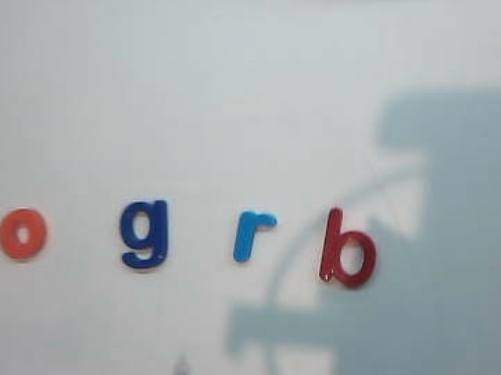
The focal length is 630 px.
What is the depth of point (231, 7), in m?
0.316
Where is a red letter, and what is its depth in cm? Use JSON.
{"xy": [335, 239], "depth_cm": 27.7}
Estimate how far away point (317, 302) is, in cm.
27.8
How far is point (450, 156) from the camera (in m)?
0.274
